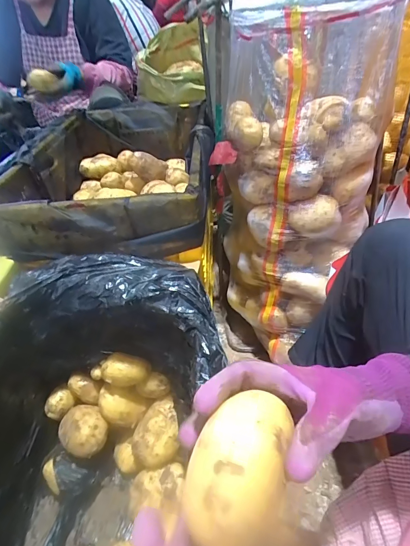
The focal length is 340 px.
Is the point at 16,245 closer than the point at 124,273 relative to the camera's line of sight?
No

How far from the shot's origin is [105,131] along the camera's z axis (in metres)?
1.07

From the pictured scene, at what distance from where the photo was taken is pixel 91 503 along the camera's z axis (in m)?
0.59

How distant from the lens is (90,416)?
578 mm

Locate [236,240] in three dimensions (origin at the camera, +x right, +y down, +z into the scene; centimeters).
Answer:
(7.4, -7.6, 77.9)

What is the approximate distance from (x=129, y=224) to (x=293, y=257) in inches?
13.15

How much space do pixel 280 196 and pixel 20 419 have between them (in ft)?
1.97

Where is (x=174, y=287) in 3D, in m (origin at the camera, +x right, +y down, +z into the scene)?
(-0.044, 0.021, 0.481)

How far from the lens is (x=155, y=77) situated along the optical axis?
103.4cm

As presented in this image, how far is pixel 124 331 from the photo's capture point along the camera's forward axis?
0.59 m

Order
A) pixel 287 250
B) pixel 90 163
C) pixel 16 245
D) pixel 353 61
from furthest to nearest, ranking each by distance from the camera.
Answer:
1. pixel 90 163
2. pixel 287 250
3. pixel 16 245
4. pixel 353 61

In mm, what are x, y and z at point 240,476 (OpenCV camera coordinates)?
(21, 121, 199)

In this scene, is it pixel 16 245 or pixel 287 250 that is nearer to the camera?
pixel 16 245

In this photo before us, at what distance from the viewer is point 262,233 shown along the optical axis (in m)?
0.69

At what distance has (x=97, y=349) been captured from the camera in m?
0.60

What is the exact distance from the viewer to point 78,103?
1356 millimetres

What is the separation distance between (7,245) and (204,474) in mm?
553

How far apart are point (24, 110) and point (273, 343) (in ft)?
4.38

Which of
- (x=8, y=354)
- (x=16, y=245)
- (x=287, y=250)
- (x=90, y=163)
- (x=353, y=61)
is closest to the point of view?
(x=8, y=354)

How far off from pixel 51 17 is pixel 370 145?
1300 millimetres

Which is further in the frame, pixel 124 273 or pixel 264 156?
pixel 264 156

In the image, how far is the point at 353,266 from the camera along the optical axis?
19.00 inches

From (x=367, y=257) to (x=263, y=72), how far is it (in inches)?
14.13
